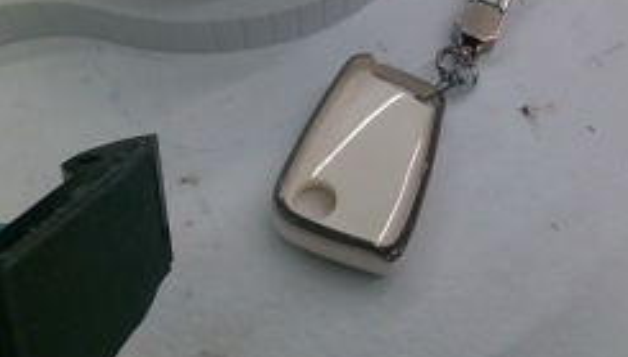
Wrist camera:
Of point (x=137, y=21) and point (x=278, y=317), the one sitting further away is point (x=137, y=21).
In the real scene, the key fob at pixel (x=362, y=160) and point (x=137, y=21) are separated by 0.097m, point to point.
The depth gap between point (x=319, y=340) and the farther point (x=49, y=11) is 0.050m.
